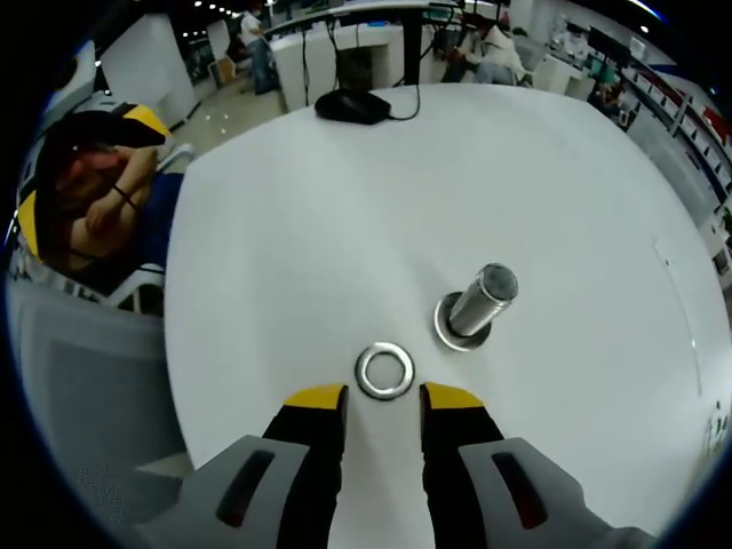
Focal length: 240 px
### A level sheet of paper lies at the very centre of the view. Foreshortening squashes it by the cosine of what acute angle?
About 28°.

